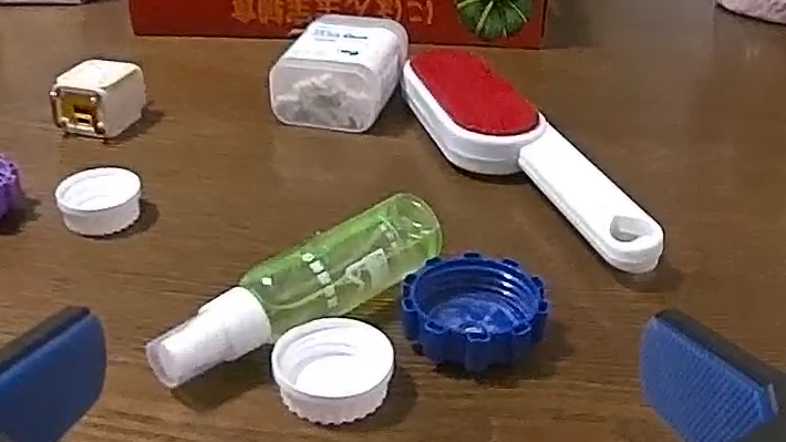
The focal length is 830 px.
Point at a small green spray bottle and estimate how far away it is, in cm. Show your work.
Pixel: (383, 244)
Opposite edges: (275, 257), (309, 322)
Apparent size = sqrt((309 - 275)^2 + (322 - 257)^2) = 73 px
Actual size: about 2.8 cm
Distance = focal length * actual size / apparent size = 830 * 2.8 / 73 = 31.8 cm
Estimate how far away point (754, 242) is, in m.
0.37
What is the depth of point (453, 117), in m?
0.44
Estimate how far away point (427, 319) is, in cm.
28.6
